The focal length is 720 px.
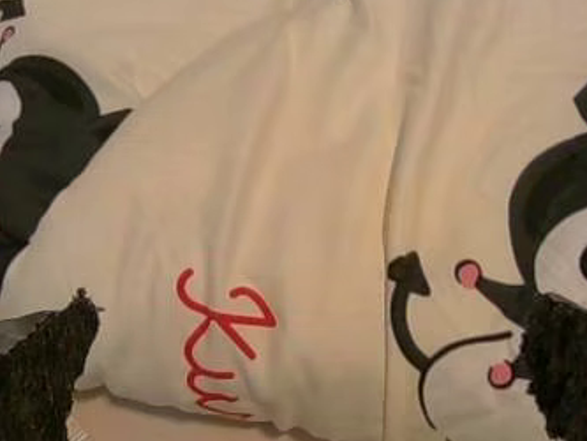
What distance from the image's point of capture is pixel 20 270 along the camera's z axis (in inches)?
12.19

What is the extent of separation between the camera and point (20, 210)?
1.171 ft

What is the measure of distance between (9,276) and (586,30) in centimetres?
29.1

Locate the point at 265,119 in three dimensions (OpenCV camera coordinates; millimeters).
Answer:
(-13, -46, 334)

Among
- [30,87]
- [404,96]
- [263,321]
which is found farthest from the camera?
[30,87]

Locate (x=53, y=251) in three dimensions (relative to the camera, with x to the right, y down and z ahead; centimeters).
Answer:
(-10.5, 1.4, 30.6)

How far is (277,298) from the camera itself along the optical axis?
0.293m

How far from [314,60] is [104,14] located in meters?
0.151

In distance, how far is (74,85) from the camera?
1.304ft

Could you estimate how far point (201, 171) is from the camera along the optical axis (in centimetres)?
31.7

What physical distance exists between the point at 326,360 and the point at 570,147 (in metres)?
0.141

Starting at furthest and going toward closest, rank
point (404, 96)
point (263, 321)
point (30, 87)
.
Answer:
point (30, 87), point (404, 96), point (263, 321)

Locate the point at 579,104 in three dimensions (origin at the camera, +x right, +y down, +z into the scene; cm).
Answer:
(12.7, -5.1, 33.1)

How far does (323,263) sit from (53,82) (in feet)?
0.671

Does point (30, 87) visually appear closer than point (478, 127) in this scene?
No

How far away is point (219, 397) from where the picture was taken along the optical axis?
30.5cm

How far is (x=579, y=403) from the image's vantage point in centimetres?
9.5

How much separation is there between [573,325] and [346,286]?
7.72 inches

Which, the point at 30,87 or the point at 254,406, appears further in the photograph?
the point at 30,87

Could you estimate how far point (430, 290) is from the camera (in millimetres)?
291

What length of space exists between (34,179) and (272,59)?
0.137m

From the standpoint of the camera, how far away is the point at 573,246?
0.299m
